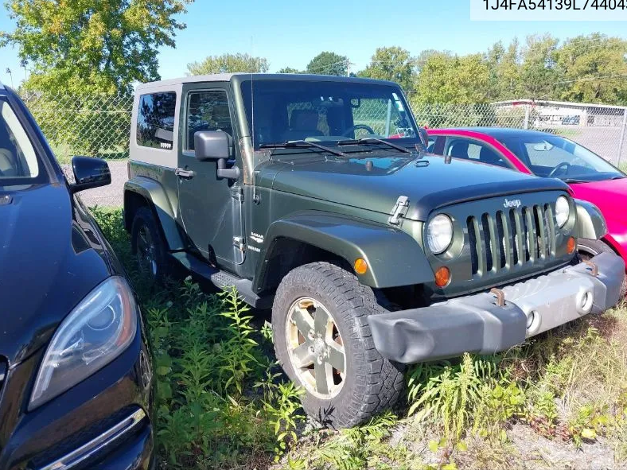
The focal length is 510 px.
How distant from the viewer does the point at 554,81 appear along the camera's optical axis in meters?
59.7

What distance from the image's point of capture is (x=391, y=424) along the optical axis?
269cm

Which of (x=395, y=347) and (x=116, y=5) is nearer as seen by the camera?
(x=395, y=347)

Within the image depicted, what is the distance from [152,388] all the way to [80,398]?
0.33 metres

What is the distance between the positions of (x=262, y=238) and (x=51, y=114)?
650cm

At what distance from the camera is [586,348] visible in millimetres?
3383

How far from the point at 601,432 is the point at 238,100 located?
9.62 ft

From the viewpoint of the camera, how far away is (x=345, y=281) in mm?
2628

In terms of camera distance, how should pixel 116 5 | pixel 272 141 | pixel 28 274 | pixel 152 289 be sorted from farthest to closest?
pixel 116 5
pixel 152 289
pixel 272 141
pixel 28 274

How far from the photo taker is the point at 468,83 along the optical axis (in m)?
43.2

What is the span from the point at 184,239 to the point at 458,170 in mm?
2360

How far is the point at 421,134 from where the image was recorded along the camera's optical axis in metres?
4.22

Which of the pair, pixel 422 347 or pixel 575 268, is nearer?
pixel 422 347

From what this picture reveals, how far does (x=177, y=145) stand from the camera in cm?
420

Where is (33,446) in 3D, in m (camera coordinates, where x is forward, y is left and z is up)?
(1.50, 0.81, -0.61)

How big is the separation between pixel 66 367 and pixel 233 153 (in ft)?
6.83

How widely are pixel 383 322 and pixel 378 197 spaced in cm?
70

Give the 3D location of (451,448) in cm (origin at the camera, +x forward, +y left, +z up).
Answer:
(256, -69, -107)

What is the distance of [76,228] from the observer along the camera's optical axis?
7.16 ft

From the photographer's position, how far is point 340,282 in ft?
8.61

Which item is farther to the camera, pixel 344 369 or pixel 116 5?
pixel 116 5

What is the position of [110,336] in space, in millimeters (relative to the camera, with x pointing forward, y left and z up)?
(1791, 701, -353)

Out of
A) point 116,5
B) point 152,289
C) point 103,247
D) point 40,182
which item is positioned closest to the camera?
point 103,247
